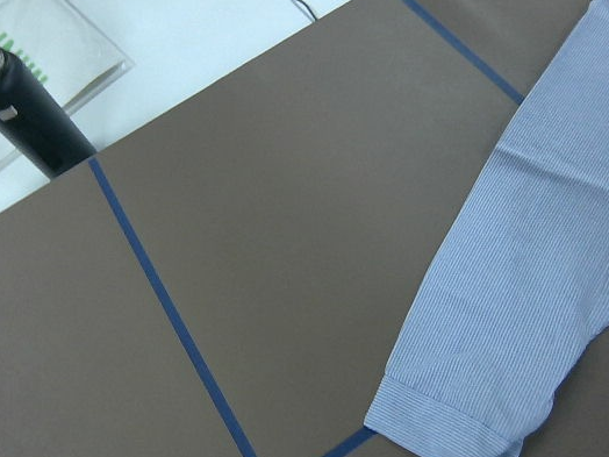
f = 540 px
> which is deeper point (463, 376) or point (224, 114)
point (224, 114)
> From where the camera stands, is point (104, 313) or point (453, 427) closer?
point (453, 427)
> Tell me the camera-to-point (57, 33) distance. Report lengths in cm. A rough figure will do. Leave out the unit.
85
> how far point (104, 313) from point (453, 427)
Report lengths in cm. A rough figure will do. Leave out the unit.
33
